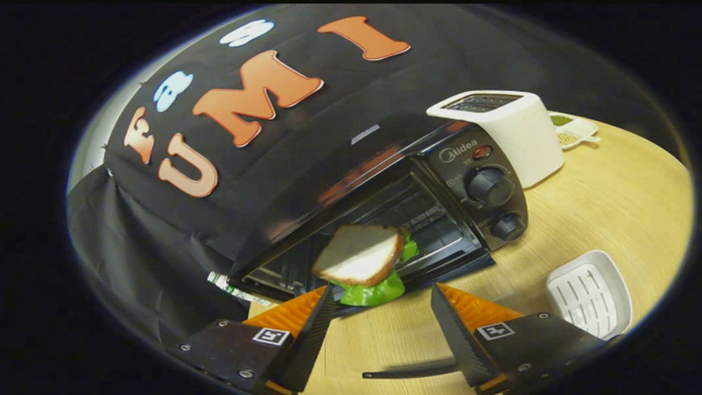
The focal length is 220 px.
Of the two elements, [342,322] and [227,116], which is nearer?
[342,322]

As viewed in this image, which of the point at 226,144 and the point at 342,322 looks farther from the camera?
the point at 226,144

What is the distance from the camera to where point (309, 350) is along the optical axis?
81mm

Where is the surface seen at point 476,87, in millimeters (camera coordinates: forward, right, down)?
(563, 409, -454)

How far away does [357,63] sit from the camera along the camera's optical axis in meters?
0.553

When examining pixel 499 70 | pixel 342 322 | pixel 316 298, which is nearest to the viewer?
pixel 316 298

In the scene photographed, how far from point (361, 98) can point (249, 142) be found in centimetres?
41.5

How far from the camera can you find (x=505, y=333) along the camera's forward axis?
0.055m

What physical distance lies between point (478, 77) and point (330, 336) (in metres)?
0.911

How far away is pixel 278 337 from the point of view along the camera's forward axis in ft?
0.230

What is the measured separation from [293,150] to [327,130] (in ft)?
0.463

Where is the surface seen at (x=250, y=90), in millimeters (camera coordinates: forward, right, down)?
(579, -346, -409)

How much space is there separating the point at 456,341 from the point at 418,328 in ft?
0.490

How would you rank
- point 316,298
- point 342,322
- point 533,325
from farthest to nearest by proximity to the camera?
point 342,322
point 316,298
point 533,325

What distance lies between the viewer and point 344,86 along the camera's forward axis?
600mm

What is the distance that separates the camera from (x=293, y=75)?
56.5 cm

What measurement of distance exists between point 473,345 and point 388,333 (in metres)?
0.199

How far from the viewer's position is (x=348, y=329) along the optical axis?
260 mm

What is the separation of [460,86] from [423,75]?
0.136 m

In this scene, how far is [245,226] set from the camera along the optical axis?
90.4cm

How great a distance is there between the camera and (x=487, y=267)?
0.630ft

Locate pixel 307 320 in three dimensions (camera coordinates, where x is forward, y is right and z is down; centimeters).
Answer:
(9.7, -2.6, 7.4)

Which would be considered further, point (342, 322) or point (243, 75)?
point (243, 75)
